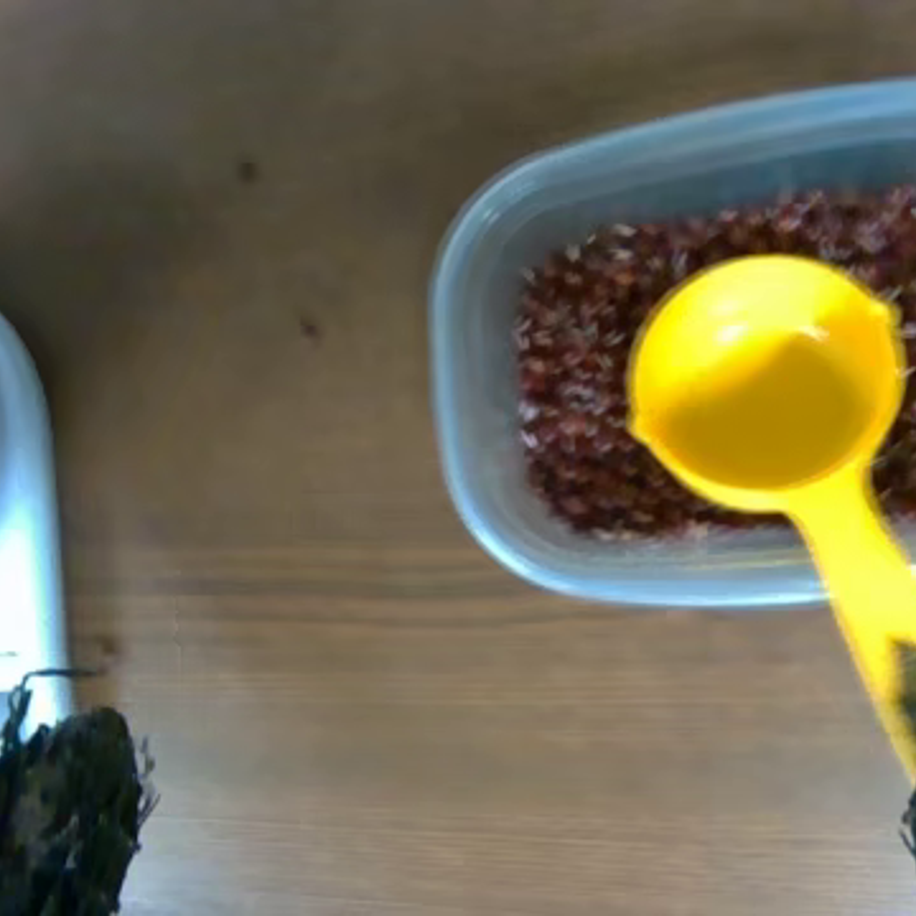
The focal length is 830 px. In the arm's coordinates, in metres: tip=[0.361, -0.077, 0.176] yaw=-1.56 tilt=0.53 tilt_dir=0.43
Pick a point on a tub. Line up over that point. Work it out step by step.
Tub: pixel (469, 459)
Where the gripper would land: (669, 593)
Gap right in the image ≈ -0.047 m
Gap up in the image ≈ 0.041 m
Image right, in the arm's axes = (cos(yaw), sin(yaw)) = (cos(-1.56), sin(-1.56)) = (0.011, -1.000)
Image up, in the arm's axes = (-sin(yaw), cos(yaw)) = (1.000, 0.011)
Move = gap right × image right + gap up × image up = -0.047 × (0.011, -1.000) + 0.041 × (1.000, 0.011) = (0.040, 0.047) m
New position = tip + move = (0.361, -0.077) + (0.040, 0.047) = (0.401, -0.030) m
Distance to move = √(0.040² + 0.047²) = 0.062 m
Lined up before moving (within 0.02 m)? 0.062 ≥ 0.02, so no
